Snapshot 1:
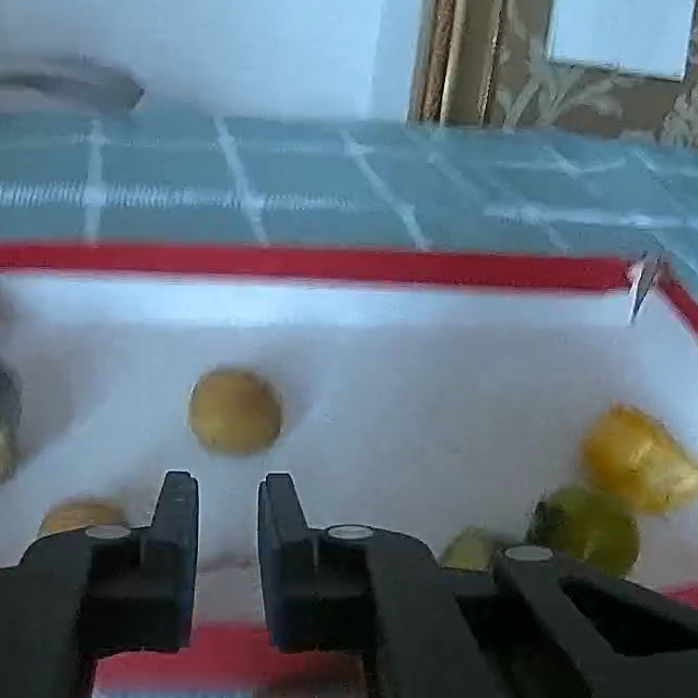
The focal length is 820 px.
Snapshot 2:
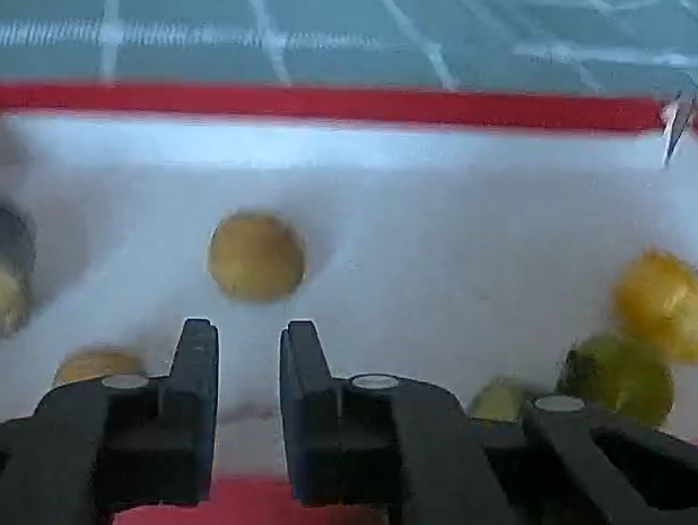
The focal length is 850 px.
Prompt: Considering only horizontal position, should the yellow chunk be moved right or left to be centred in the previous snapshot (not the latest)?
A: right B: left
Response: B

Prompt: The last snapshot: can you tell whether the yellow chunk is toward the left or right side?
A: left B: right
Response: B

